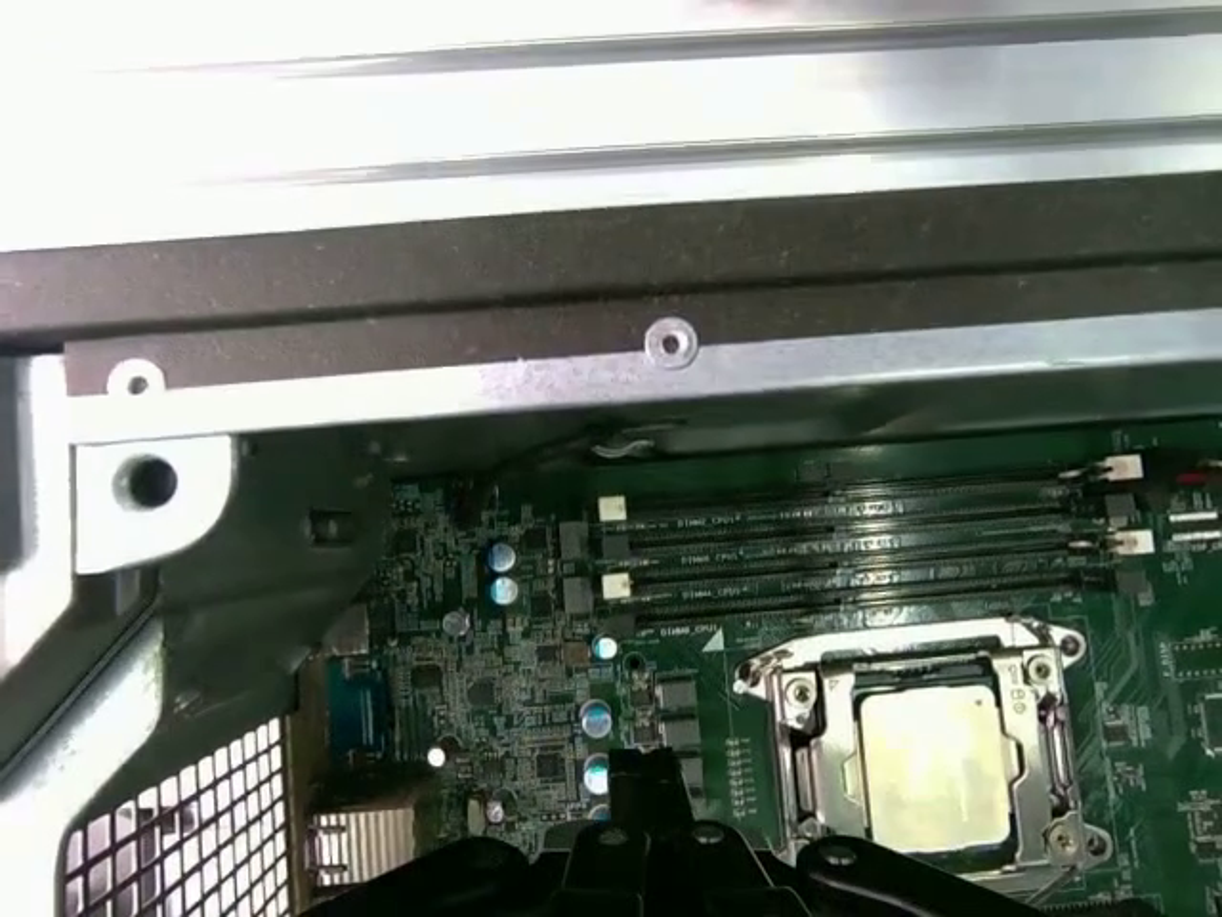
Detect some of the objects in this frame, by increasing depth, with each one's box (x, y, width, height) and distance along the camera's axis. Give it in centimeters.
- silver cylindrical capacitor: [579, 699, 34, 40], 20.3 cm
- silver cylindrical capacitor: [582, 753, 27, 44], 20.5 cm
- metal CPU socket bracket: [733, 617, 380, 279], 20.6 cm
- silver cylindrical capacitor: [489, 577, 30, 31], 20.6 cm
- silver cylindrical capacitor: [487, 543, 30, 30], 20.7 cm
- silver cylindrical capacitor: [441, 609, 31, 29], 21.2 cm
- green motherboard: [328, 420, 894, 497], 21.4 cm

